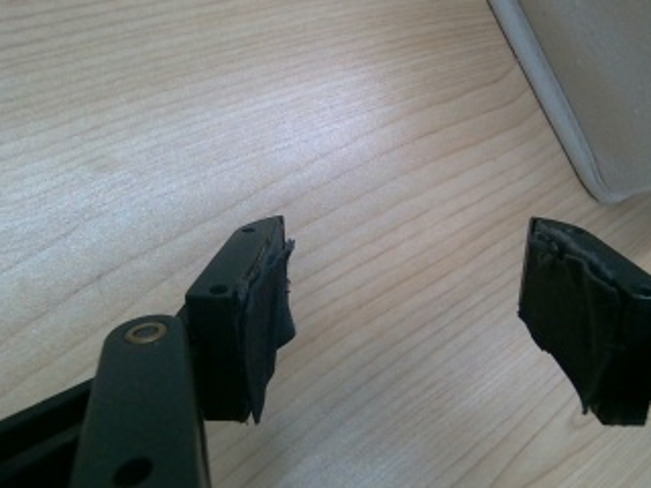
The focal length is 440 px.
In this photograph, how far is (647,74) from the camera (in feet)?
0.44

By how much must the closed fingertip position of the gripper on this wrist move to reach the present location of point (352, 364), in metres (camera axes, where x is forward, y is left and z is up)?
(0.020, 0.011, -0.029)

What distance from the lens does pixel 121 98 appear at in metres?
0.12

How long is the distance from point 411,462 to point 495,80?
14.0 centimetres

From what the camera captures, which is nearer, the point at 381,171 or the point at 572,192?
the point at 381,171

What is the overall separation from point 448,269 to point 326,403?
59mm

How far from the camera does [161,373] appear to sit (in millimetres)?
63

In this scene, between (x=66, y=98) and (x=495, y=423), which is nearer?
(x=66, y=98)

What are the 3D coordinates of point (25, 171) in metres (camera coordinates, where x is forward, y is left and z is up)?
(0.116, 0.074, 0.018)

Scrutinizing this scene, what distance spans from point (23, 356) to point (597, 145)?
0.640 feet

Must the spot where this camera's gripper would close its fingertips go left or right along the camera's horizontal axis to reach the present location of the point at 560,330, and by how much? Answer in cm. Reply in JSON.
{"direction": "right", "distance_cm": 2.8}

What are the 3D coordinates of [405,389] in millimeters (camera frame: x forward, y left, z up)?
(136, -25, -45)

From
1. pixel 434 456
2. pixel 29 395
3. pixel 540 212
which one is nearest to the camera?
pixel 29 395

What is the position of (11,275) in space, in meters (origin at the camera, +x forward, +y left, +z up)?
(0.112, 0.075, -0.008)

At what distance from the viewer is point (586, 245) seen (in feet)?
0.27

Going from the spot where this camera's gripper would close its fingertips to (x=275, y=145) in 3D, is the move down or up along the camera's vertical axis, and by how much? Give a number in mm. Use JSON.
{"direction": "up", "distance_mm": 38}

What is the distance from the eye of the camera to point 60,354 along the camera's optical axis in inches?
4.42

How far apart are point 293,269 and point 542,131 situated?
0.12 meters

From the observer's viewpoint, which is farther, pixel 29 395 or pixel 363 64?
pixel 363 64

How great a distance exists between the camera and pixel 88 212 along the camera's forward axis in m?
0.12

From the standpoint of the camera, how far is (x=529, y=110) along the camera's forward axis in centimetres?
16.9

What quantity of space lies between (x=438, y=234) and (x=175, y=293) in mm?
84

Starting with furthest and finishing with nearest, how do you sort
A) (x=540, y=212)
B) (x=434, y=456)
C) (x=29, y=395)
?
(x=540, y=212)
(x=434, y=456)
(x=29, y=395)

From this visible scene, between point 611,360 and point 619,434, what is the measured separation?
12.1cm

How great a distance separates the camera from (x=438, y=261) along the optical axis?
146 millimetres

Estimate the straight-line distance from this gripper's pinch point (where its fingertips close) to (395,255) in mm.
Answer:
30

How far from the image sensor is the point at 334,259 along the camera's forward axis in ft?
0.45
